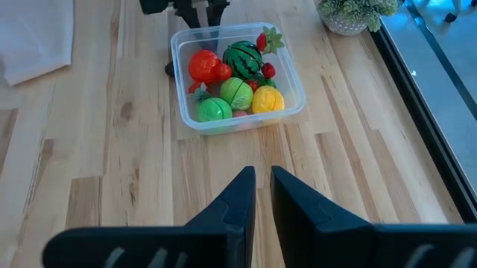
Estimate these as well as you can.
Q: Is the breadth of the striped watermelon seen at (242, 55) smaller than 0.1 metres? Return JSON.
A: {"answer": true}
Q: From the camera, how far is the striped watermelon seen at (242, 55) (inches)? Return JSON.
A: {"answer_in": 15.0}
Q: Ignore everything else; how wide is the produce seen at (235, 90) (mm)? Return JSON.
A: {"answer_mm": 54}
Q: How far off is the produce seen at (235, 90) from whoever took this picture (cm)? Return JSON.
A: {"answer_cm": 37.2}
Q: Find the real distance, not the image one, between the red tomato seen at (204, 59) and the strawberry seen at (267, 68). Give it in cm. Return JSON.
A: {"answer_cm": 10.5}
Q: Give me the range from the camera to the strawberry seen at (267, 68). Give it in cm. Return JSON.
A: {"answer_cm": 40.1}
